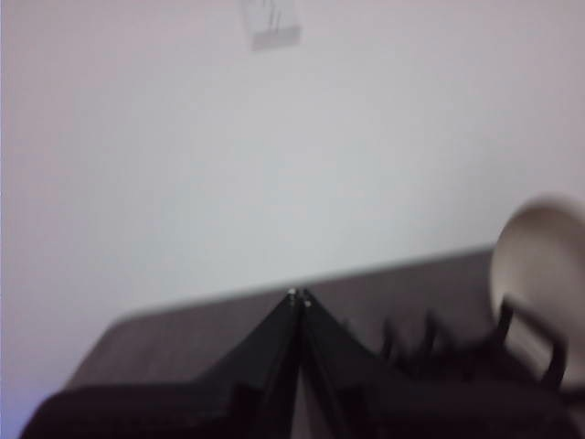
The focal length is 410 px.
Of the two, point (285, 337) and point (482, 64), the one nearest the camera is point (285, 337).
Of the two, point (531, 387) and point (163, 371), the one nearest the camera is point (531, 387).
The range from the camera to point (225, 329) is 71.4 centimeters.
Point (263, 201) appears at a camera distance of 78.9 centimeters.
Point (463, 126) and point (263, 201) are 40.5 centimeters apart.
Going straight from point (531, 387) to point (225, 329) covers 46.2 centimeters.
Point (463, 126) sits 78.9 centimeters from the camera.
